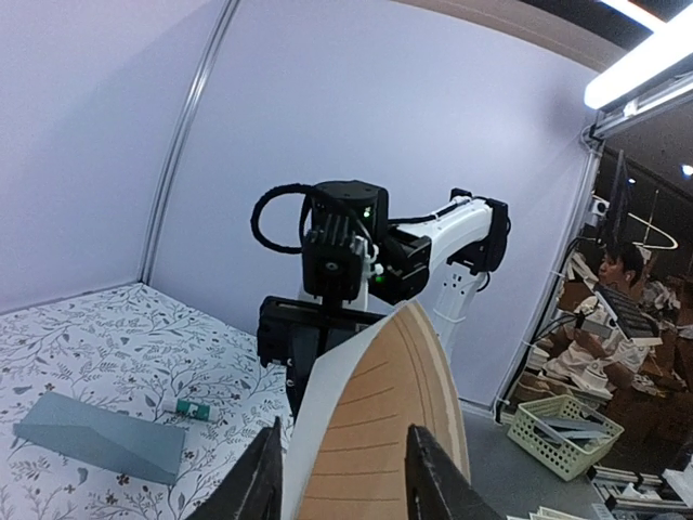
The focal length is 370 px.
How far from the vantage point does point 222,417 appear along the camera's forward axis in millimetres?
522

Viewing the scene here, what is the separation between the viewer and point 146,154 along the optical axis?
2.723 ft

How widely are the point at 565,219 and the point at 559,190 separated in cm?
7.2

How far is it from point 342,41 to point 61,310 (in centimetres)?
90.3

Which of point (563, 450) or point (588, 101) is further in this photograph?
point (588, 101)

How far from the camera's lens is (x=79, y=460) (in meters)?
0.314

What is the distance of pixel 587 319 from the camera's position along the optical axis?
78.1cm

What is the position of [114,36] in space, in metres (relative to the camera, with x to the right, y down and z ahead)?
(-0.472, -0.451, 0.569)

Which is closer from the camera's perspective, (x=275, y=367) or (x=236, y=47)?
(x=275, y=367)

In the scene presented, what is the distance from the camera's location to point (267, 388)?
0.661 meters

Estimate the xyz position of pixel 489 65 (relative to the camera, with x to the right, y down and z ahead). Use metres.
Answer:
(0.359, -0.462, 0.774)

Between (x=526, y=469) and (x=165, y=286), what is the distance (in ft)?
3.339

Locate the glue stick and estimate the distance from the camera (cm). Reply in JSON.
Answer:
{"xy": [195, 408], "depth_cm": 49.1}

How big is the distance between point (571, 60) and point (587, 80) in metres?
0.067

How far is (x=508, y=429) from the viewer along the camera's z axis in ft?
2.482

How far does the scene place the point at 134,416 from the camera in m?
0.438

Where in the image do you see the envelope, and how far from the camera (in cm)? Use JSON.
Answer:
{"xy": [97, 436], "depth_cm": 36.8}

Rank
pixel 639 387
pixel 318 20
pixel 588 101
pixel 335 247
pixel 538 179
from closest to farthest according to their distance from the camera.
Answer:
pixel 335 247 → pixel 588 101 → pixel 538 179 → pixel 318 20 → pixel 639 387

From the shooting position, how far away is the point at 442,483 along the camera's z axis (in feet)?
0.209
